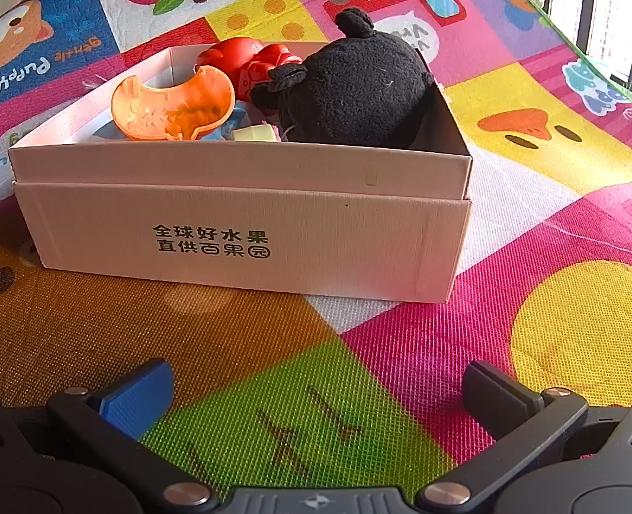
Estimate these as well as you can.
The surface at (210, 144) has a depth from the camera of 0.15 m.
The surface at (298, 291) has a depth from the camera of 0.18 m.
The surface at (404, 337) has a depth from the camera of 0.17 m.
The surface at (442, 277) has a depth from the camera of 0.17 m.
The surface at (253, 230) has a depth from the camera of 0.17 m.
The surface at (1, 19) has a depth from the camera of 0.39 m.
